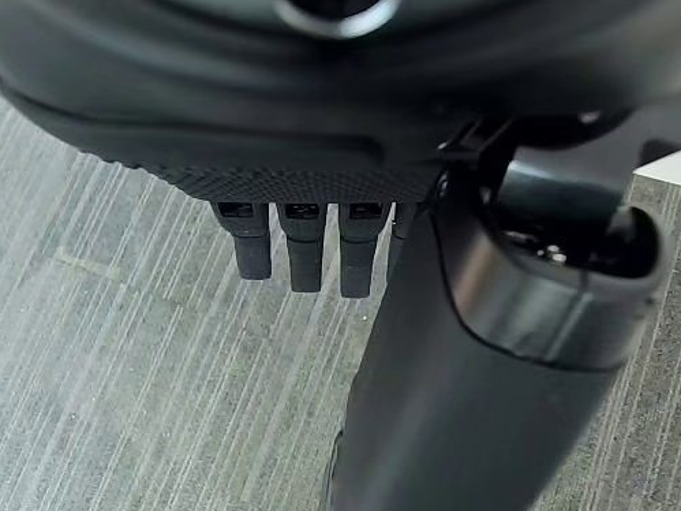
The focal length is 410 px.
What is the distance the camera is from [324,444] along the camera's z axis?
56.1 centimetres

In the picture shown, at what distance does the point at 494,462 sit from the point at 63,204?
0.799 m

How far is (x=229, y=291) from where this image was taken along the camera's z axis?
620 millimetres

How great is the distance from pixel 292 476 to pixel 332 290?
264 millimetres

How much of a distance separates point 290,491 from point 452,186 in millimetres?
604

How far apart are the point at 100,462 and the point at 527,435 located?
2.316 feet

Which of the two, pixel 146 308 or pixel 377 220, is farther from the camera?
pixel 146 308

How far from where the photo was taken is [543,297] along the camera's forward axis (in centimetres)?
5.1

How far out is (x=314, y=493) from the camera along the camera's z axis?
55.0 cm

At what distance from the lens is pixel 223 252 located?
0.635m

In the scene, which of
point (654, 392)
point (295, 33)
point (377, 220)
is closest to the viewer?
point (295, 33)

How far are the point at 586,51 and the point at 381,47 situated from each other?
2.3cm

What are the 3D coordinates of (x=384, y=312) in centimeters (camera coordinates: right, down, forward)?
(0.8, 1.0, 7.4)

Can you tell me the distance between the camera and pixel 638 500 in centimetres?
50.7

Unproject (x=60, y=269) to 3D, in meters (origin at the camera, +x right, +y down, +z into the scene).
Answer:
(-0.451, 0.024, 0.662)

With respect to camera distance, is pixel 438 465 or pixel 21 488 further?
pixel 21 488

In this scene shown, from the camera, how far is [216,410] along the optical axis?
0.586 metres

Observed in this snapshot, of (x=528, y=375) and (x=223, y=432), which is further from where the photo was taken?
(x=223, y=432)

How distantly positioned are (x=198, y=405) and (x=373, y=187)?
599mm

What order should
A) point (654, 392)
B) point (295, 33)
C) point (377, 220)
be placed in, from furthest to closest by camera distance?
point (654, 392) > point (377, 220) > point (295, 33)

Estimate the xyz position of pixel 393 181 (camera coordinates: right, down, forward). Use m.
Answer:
(0.010, -0.013, 0.076)

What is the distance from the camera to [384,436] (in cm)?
7.1

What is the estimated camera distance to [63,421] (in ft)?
1.992
